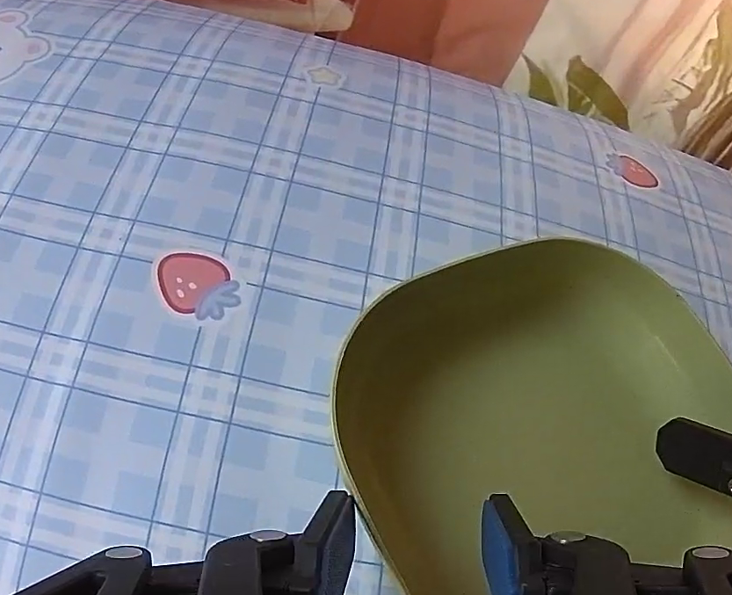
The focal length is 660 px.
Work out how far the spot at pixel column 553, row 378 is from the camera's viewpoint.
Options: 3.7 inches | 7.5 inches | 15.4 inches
7.5 inches
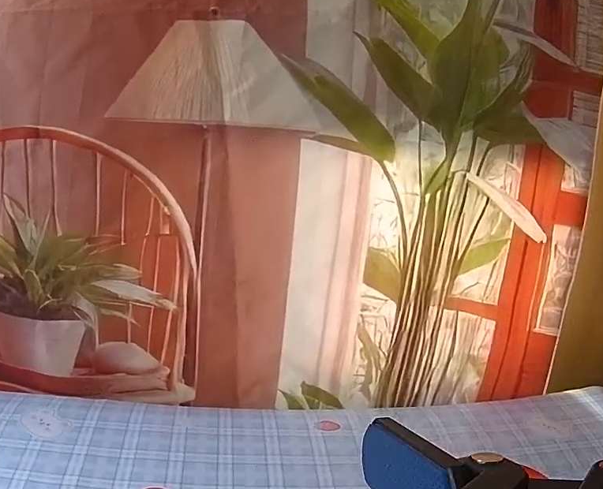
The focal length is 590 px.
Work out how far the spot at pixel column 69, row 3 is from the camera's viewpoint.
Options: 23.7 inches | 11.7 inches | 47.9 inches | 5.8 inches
23.7 inches
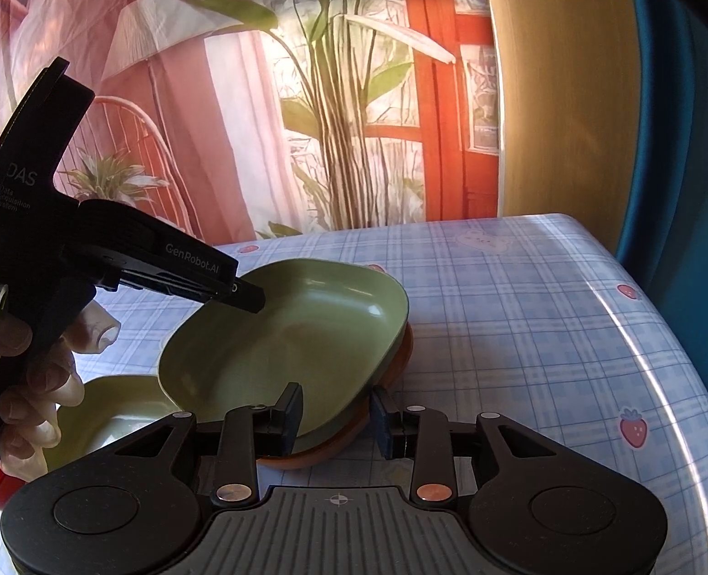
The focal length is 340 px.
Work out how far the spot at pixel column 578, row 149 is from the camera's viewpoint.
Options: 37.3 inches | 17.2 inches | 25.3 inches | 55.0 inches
17.2 inches
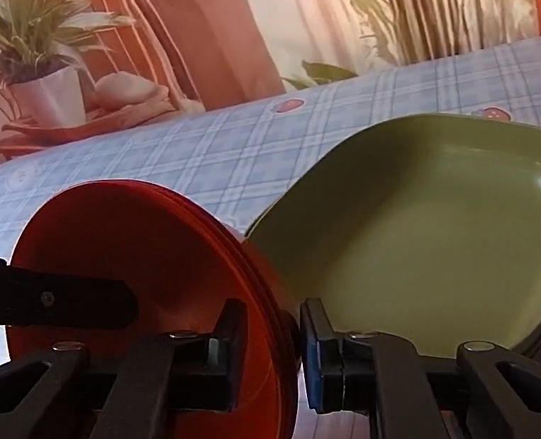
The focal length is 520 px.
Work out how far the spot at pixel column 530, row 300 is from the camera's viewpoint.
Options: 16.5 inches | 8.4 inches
8.4 inches
